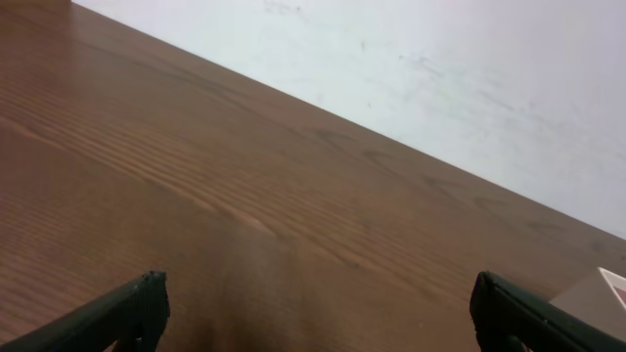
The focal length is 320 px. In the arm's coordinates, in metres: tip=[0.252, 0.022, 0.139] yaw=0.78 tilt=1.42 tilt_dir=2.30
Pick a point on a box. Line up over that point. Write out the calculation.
Box: pixel (602, 292)
Going straight down, the gripper lands: below the image
Error right in the image ≈ 0.291 m
Error up in the image ≈ 0.110 m
Image right, in the arm's axes = (cos(yaw), sin(yaw)) = (cos(0.78), sin(0.78)) = (0.711, 0.703)
Image up, in the arm's axes = (-sin(yaw), cos(yaw)) = (-0.703, 0.711)
Move = error right · image right + error up · image up = 0.291 · (0.711, 0.703) + 0.110 · (-0.703, 0.711) = (0.130, 0.283) m
Goal = tip + move = (0.252, 0.022) + (0.130, 0.283) = (0.382, 0.305) m
Length of the move = √(0.130² + 0.283²) = 0.311 m
Lined up to begin with (within 0.02 m)? 0.311 ≥ 0.02, so no
